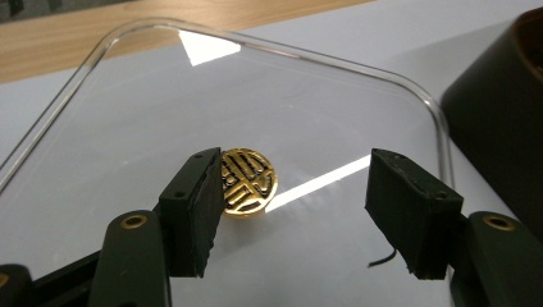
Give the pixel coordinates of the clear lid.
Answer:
(128, 115)

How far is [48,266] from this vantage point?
0.435ft

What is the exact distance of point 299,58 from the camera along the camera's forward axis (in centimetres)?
22.1

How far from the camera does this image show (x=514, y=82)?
0.15 m

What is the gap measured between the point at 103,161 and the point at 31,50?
0.386 ft

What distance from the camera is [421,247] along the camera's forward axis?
0.231 feet

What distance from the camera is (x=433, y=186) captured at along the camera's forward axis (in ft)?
0.24

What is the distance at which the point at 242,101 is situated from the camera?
7.62 inches

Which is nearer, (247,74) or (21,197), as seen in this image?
(21,197)

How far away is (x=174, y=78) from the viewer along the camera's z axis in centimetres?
19.7

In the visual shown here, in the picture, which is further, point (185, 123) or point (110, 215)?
point (185, 123)

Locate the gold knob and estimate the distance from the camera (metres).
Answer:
[249, 181], 0.128 metres

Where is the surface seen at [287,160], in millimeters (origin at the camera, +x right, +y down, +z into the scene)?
(11, 5, 175)

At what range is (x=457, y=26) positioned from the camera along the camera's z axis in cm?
26.7

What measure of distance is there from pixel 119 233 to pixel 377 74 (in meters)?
0.21

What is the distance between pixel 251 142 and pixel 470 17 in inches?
10.61

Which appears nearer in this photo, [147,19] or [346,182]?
[346,182]

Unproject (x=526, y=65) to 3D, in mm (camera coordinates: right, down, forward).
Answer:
(131, -44, 140)
